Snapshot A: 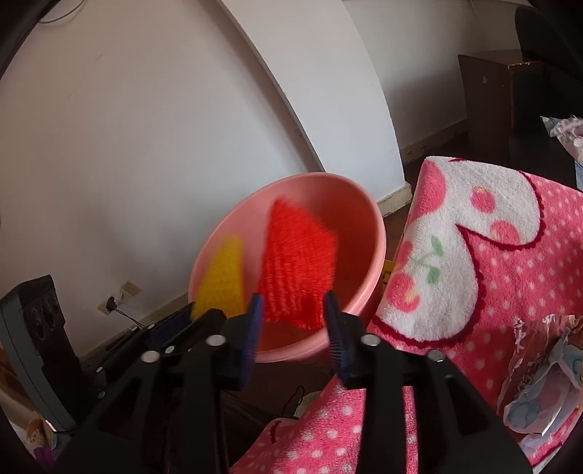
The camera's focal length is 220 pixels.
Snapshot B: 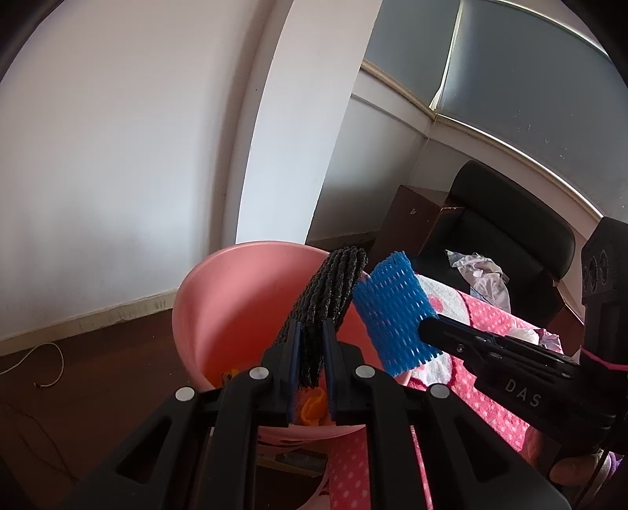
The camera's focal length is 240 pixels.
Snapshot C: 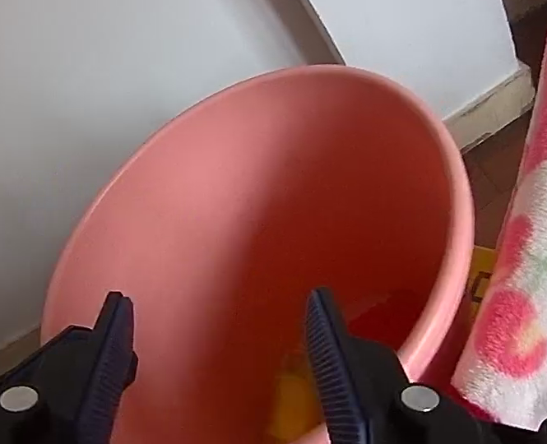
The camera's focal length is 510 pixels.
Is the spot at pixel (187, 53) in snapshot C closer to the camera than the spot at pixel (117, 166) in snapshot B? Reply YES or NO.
NO
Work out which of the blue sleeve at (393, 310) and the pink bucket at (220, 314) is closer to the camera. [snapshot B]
the blue sleeve
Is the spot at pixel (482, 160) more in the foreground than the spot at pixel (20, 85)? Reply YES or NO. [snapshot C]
NO
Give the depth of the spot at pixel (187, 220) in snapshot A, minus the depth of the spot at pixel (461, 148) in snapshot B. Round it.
-36 cm
